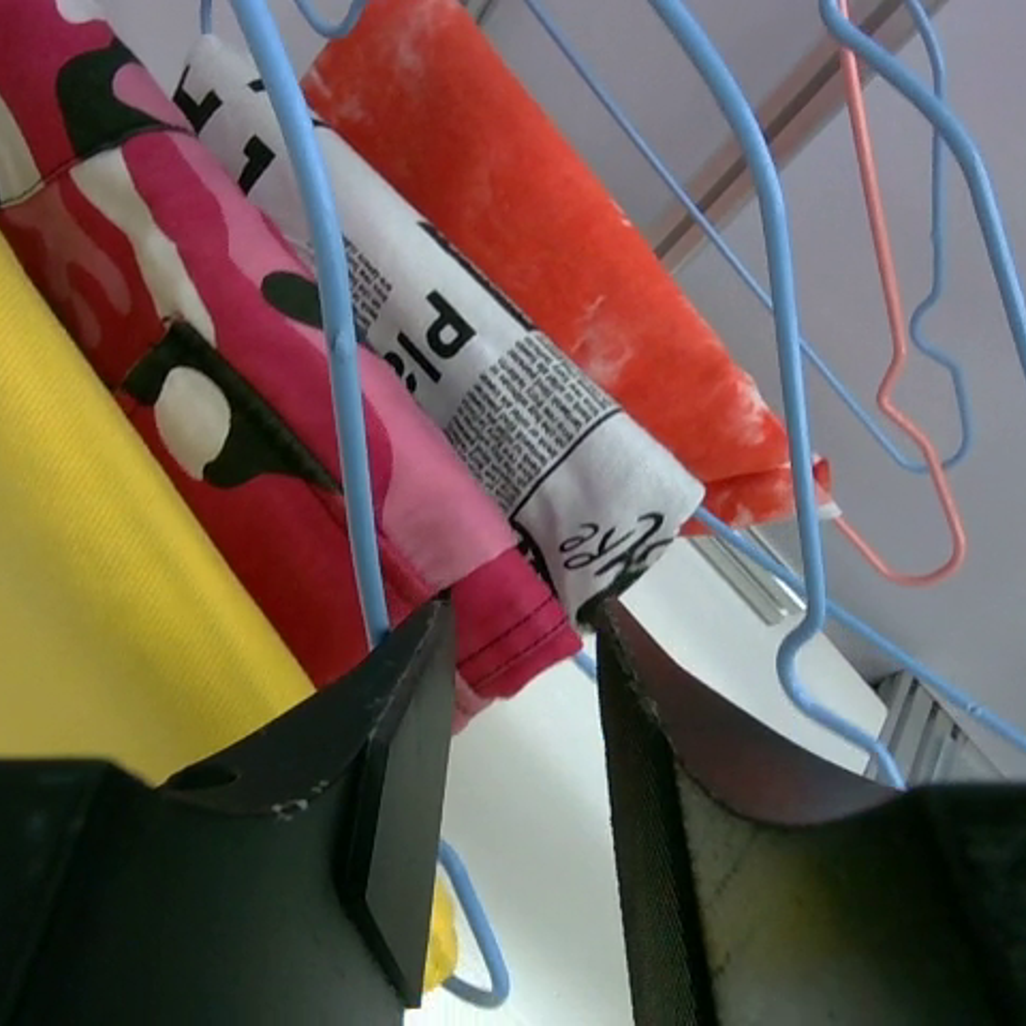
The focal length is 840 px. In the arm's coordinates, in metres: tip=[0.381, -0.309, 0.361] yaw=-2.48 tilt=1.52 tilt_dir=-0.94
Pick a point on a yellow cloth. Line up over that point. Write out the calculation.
Yellow cloth: at (28, 599)
Where the gripper would land: (406, 717)
Gap right in the image ≈ -0.081 m
Gap up in the image ≈ 0.018 m
Image right, in the arm's axes = (cos(yaw), sin(yaw)) = (cos(-2.48), sin(-2.48)) = (-0.789, -0.614)
Image up, in the arm's axes = (-sin(yaw), cos(yaw)) = (0.614, -0.789)
Move = gap right × image right + gap up × image up = -0.081 × (-0.789, -0.614) + 0.018 × (0.614, -0.789) = (0.075, 0.036) m
New position = tip + move = (0.381, -0.309) + (0.075, 0.036) = (0.456, -0.273) m
Distance to move = √(0.075² + 0.036²) = 0.083 m
Lined up before the move (within 0.02 m)? 0.083 ≥ 0.02, so no
